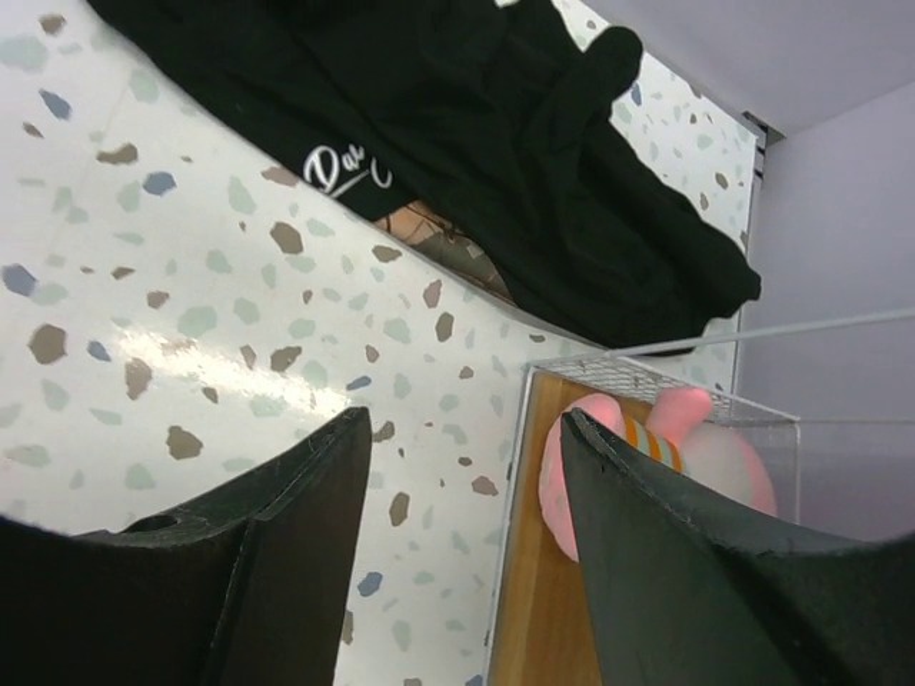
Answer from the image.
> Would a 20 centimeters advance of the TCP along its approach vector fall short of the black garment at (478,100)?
yes
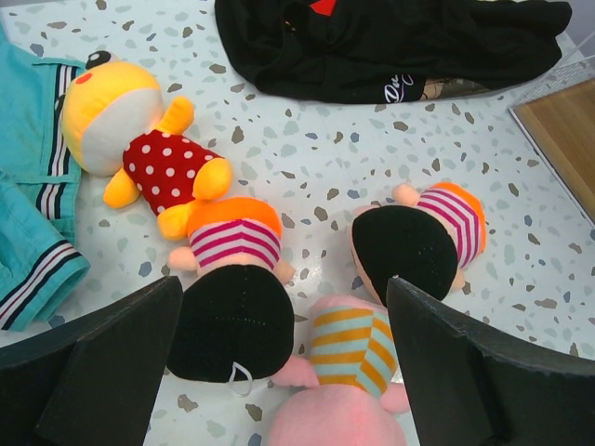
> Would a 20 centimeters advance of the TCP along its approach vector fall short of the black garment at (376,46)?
yes
